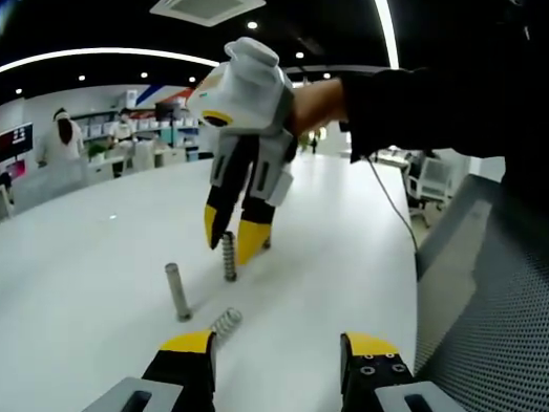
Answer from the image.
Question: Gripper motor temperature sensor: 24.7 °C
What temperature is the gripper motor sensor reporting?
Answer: The gripper motor sensor is reporting 24.7 °C.

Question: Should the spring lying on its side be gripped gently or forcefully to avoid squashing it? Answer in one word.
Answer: Gently

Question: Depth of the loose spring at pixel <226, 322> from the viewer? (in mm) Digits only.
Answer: 175

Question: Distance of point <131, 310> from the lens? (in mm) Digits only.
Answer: 175

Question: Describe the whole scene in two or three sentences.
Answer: A hand-held gripper with yellow-tipped fingers reaches down towards small metal parts on a large white table. The parts include a plain upright pin and coiled springs. Behind the table is a bright office-like room with people, shelves and chairs under a dark ceiling.

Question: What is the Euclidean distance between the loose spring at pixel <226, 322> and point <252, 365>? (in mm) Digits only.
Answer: 50

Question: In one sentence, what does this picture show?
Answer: A person's arm extends over a white table, with a gripper reaching for small metal pins and springs.

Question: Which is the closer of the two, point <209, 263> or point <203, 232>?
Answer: point <209, 263>

